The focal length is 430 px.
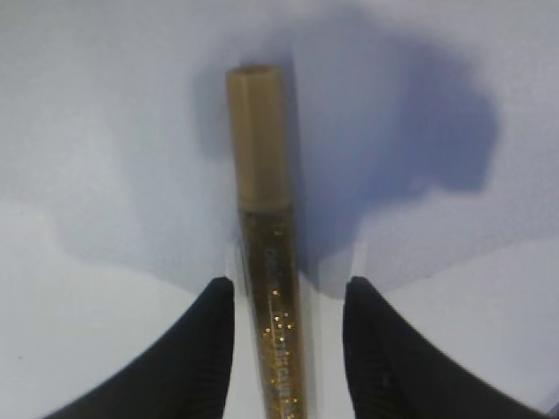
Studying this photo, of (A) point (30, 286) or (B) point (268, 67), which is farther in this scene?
(A) point (30, 286)

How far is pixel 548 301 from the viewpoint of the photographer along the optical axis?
0.435ft

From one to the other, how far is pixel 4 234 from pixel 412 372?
0.109m

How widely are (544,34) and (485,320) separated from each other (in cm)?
8.4

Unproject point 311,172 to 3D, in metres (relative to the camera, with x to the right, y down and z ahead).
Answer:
(0.008, -0.010, 0.111)

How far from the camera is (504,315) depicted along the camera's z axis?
13.5cm

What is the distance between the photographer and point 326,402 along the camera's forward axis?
155mm

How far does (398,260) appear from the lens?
0.125 metres

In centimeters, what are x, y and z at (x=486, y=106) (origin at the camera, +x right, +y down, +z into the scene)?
(4.9, -2.4, 10.3)

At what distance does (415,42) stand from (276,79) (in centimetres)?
3.2

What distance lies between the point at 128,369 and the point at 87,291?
6.1 centimetres

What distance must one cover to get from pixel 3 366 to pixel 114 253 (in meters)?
0.062

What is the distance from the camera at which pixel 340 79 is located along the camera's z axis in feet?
0.326

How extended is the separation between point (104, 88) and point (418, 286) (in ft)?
0.328

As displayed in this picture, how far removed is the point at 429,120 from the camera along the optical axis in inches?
4.11

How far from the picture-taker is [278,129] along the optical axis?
9.5cm

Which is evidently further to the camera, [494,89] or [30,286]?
[30,286]

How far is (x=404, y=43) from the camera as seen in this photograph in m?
0.096

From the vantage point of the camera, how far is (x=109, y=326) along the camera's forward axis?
13.6 centimetres

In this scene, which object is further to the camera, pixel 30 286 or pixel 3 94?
pixel 30 286

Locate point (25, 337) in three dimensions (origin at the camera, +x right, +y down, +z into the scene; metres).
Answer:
(-0.079, 0.040, 0.139)
